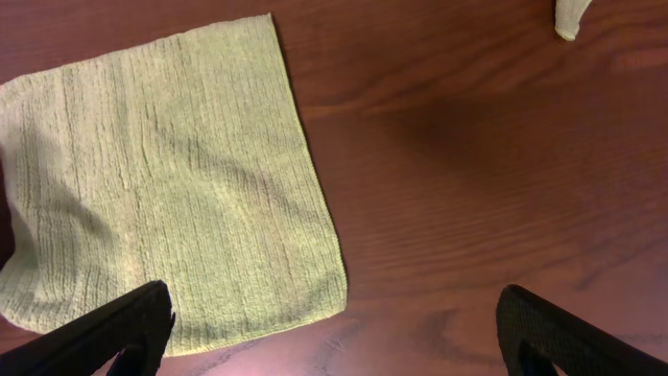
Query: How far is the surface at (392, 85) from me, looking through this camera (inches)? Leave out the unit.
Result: 12.4
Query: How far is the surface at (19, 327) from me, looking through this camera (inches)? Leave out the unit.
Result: 12.0
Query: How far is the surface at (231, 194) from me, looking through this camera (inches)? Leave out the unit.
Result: 12.2
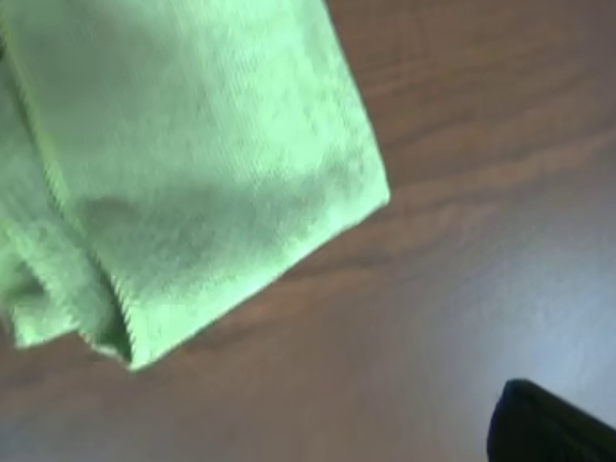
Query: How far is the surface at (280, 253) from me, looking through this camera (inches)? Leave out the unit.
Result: 8.0
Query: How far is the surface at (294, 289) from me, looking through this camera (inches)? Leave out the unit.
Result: 9.9
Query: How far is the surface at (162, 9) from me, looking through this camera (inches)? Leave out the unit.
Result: 7.1
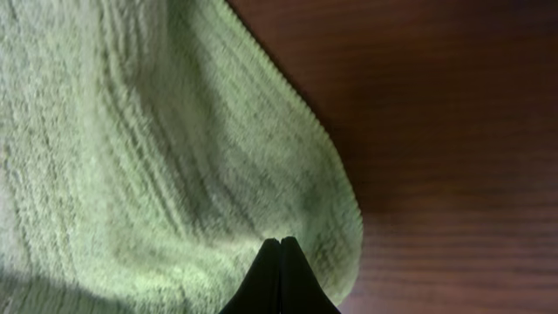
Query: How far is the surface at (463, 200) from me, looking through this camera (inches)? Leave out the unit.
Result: 4.2
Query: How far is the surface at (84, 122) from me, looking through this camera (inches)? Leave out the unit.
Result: 4.7
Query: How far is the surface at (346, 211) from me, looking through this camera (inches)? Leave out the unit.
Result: 4.3
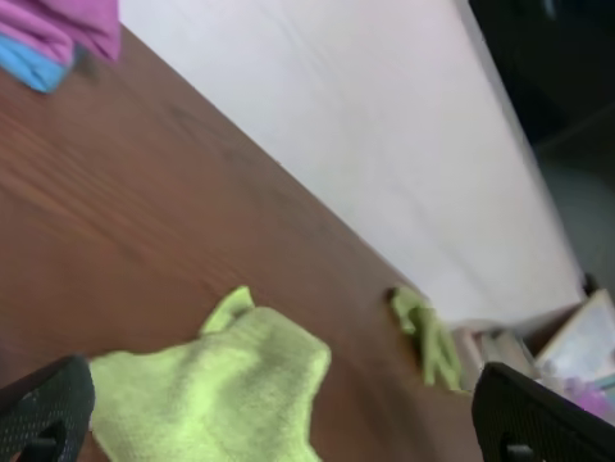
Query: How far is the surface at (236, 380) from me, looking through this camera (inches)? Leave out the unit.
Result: 11.6
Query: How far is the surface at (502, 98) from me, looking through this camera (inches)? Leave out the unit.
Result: 30.2
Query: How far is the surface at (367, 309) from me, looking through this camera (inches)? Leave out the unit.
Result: 28.1
